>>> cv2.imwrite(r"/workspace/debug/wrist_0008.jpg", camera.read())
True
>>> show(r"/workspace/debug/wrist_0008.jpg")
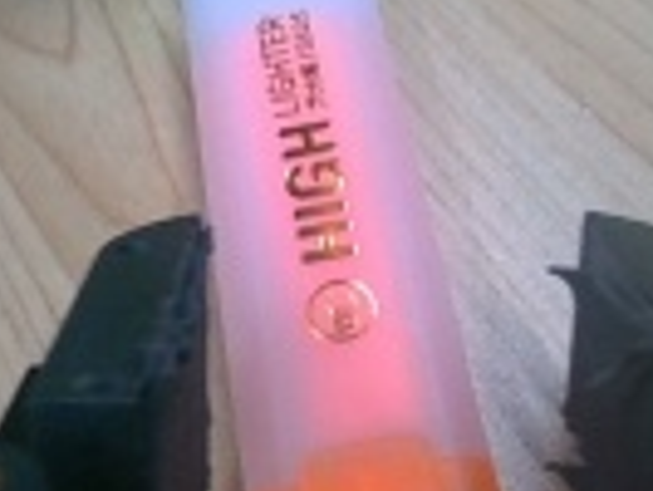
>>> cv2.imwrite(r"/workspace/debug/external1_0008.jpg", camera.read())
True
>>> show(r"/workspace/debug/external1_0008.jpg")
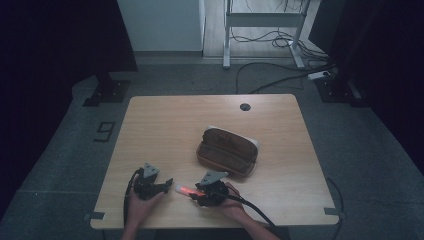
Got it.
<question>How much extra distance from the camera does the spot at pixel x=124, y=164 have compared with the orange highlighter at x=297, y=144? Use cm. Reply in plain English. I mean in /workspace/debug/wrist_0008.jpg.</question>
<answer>The offset in depth of the spot at pixel x=124, y=164 relative to the orange highlighter at x=297, y=144 is 2.0 centimetres.</answer>
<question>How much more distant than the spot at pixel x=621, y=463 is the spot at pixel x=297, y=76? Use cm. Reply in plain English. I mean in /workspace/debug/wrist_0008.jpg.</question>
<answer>The depth gap between the spot at pixel x=621, y=463 and the farther spot at pixel x=297, y=76 is 4.1 centimetres.</answer>
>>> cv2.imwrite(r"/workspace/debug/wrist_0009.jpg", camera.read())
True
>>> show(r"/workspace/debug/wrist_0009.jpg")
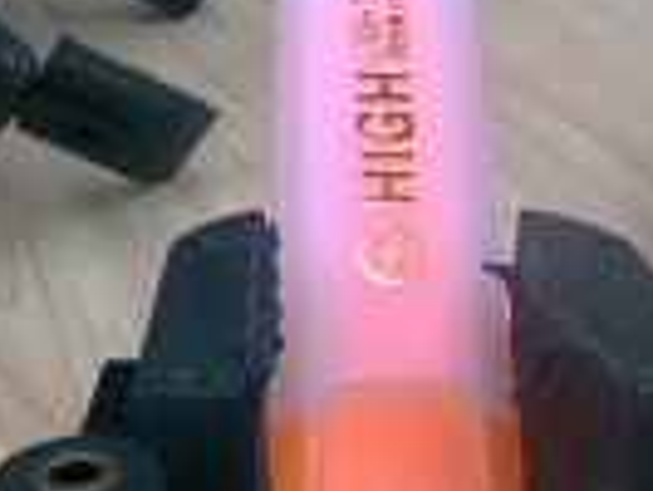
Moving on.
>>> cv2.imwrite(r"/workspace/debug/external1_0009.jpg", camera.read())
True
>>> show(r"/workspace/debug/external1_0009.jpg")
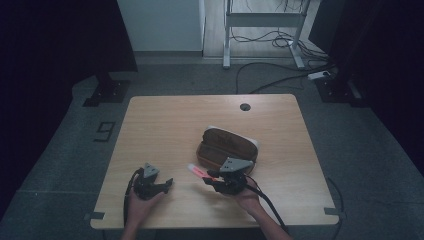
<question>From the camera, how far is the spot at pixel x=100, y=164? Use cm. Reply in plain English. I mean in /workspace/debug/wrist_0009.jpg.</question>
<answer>From where the picture was taken, the spot at pixel x=100, y=164 is about 24.5 centimetres away.</answer>
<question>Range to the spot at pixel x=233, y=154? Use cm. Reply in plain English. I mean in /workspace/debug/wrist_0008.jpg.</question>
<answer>Measured from the camera, the spot at pixel x=233, y=154 is 12.4 centimetres away.</answer>
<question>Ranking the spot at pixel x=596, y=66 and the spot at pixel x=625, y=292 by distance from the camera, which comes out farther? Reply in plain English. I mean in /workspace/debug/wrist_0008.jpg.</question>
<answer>Between the spot at pixel x=625, y=292 and the spot at pixel x=596, y=66, the one that lies farther from the camera is the spot at pixel x=596, y=66.</answer>
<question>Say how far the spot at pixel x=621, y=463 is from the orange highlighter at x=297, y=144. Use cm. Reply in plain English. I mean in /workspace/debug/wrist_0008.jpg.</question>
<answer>The vector from the spot at pixel x=621, y=463 to the orange highlighter at x=297, y=144 has a length of 5.4 centimetres.</answer>
